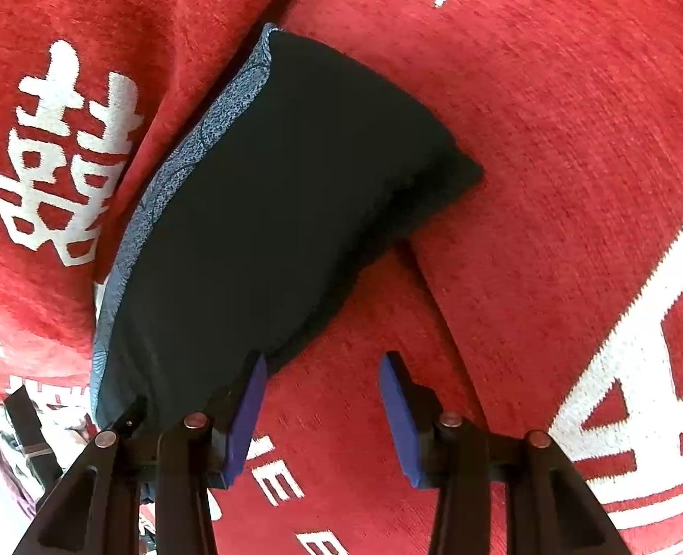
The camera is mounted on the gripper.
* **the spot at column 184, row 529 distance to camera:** 4 centimeters.
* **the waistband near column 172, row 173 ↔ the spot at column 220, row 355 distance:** 11 centimeters.
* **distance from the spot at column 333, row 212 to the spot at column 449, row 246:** 5 centimeters.
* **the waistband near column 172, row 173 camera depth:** 16 centimeters.
